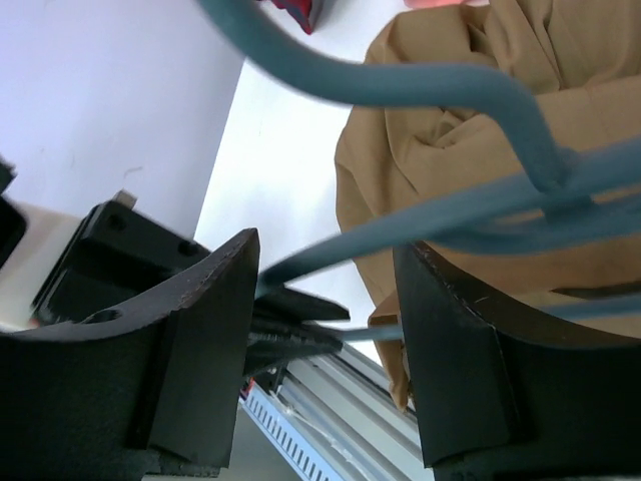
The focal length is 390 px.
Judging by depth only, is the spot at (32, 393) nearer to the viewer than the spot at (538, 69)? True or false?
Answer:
true
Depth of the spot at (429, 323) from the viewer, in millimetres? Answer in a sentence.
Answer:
The spot at (429, 323) appears at a camera distance of 106 mm.
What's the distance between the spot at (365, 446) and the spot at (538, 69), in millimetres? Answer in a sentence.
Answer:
The distance of the spot at (365, 446) from the spot at (538, 69) is about 357 mm.
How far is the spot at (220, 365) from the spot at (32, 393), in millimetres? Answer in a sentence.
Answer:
Measured in 3D, the distance from the spot at (220, 365) to the spot at (32, 393) is 63 mm.
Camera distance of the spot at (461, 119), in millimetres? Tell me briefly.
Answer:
The camera depth at the spot at (461, 119) is 338 mm.
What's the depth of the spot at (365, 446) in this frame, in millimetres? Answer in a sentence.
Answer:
As far as I can tell, the spot at (365, 446) is 363 mm from the camera.
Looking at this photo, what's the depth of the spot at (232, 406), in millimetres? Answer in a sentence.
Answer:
Relative to the camera, the spot at (232, 406) sits at a depth of 116 mm.
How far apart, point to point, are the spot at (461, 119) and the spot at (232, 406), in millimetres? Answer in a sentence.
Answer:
Between the spot at (461, 119) and the spot at (232, 406), the distance is 307 mm.
